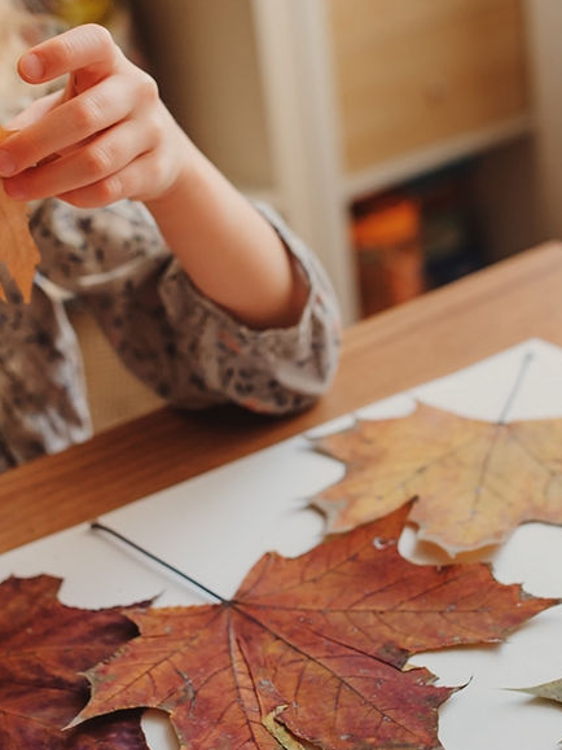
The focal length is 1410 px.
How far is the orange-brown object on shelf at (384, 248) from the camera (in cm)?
211.1
